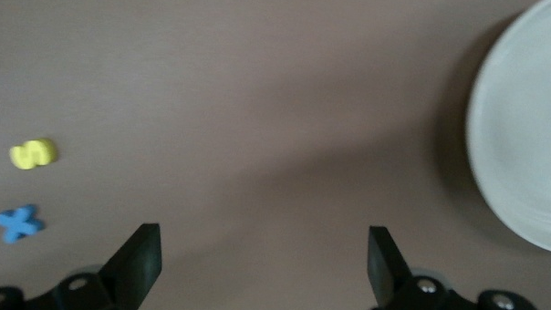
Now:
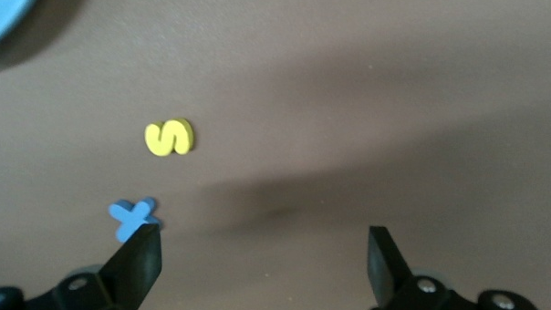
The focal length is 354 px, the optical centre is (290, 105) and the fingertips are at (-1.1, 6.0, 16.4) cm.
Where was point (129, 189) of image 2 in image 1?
[6, 198]
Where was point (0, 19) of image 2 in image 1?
out of view
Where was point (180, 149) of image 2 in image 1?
[43, 162]
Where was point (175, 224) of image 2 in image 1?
[53, 222]
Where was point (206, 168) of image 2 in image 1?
[69, 173]
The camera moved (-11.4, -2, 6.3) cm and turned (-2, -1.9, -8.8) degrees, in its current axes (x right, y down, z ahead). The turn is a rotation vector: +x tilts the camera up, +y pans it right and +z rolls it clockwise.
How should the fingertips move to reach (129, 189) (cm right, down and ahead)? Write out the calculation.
In image 1: (6, 198)
Lens distortion: small
Corrected for the turn = (6, 198) rotated by (2, 1.9, 8.8) degrees = (17, 141)
Shift in x = 17 - 129 = -112 px
Pixels from centre = 17 - 290 = -273 px
Depth = (focal length * move right - pixels from centre * move ahead) / shift = (354 * (-11.4) - (-273) * 6.3) / (-112) = (-4035.6 - (-1719.9)) / (-112) = -2315.7 / (-112) = 20.7 cm
Right of the camera = (x - centre x) * depth / focal length = (129 - 290) * 20.7 / 354 = -9.4 cm
Down from the camera = (y - centre y) * depth / focal length = (189 - 105) * 20.7 / 354 = 4.9 cm
Offset = (right, down, depth) - fingertips = (-9.4, 4.9, 20.7) - (-1.1, 6.0, 16.4) = (-8.3, -1.1, 4.3) cm
Between the fingers? no
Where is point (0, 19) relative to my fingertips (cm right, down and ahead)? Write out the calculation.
In image 1: out of view, so can't triangulate
Depth by eye ~ 17.3 cm
Right of the camera = (x - centre x) * depth / focal length = (0 - 290) * 17.3 / 354 = -14.2 cm
Down from the camera = (y - centre y) * depth / focal length = (19 - 105) * 17.3 / 354 = -4.2 cm
Offset = (right, down, depth) - fingertips = (-14.2, -4.2, 17.3) - (-1.1, 6.0, 16.4) = (-13.1, -10.2, 0.9) cm
Between the fingers? no
